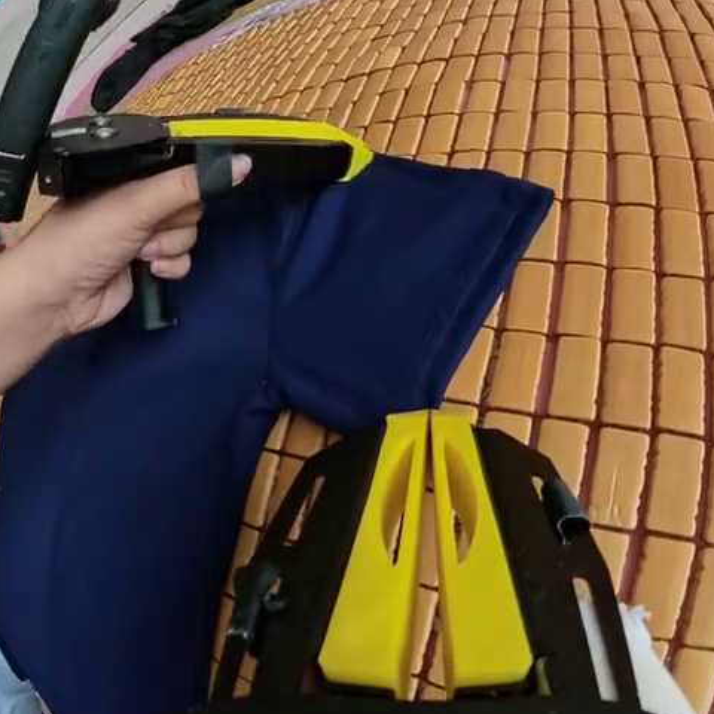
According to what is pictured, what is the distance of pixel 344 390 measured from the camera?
0.19 metres

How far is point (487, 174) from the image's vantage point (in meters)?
0.21

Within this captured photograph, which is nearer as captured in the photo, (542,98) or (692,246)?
(692,246)

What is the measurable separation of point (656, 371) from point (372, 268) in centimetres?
14.2

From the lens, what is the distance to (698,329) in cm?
13.2

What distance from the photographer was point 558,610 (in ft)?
0.18

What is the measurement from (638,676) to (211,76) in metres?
0.68

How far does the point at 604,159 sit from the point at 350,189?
0.14 meters

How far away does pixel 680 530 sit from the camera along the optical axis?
108 millimetres

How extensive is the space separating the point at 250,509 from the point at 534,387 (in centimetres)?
14.3

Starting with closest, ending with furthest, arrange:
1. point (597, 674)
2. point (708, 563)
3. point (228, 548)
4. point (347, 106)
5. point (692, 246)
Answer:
1. point (597, 674)
2. point (708, 563)
3. point (692, 246)
4. point (228, 548)
5. point (347, 106)

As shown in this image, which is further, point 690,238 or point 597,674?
point 690,238

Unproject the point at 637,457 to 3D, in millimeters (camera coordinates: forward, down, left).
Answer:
(125, 34, -101)

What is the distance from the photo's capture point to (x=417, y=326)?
0.19 metres

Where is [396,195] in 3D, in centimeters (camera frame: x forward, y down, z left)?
(22.7, -9.0, -2.0)

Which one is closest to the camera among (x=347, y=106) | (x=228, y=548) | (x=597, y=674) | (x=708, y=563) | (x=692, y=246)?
(x=597, y=674)

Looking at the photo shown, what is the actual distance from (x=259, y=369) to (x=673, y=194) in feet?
0.76

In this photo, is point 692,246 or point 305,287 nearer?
point 692,246

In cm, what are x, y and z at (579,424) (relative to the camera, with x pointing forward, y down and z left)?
(14.1, 2.4, -8.3)

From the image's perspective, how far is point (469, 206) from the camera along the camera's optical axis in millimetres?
202

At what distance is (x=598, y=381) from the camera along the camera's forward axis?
5.68 inches

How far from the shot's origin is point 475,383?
16.7 centimetres

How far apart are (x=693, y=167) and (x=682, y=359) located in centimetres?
11.3
